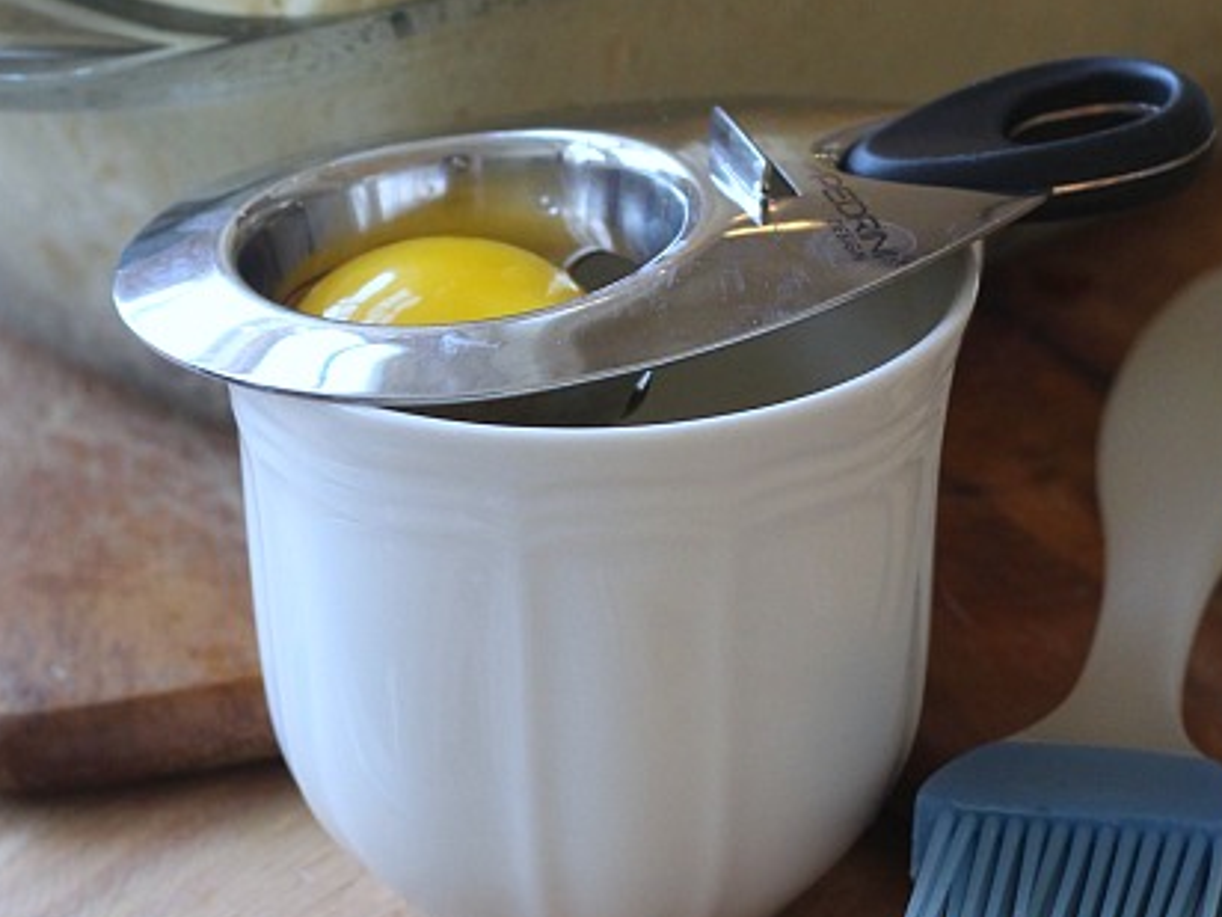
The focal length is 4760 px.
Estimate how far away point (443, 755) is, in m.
0.537
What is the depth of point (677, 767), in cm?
53.8
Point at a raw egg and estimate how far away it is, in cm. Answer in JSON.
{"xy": [437, 283], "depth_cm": 53.8}
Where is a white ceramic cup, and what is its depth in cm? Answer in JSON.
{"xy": [612, 636], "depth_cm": 52.6}
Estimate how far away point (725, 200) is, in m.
0.543
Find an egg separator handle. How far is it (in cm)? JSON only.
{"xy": [1051, 135], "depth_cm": 56.5}
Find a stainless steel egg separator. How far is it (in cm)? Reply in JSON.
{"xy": [651, 227], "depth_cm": 55.3}
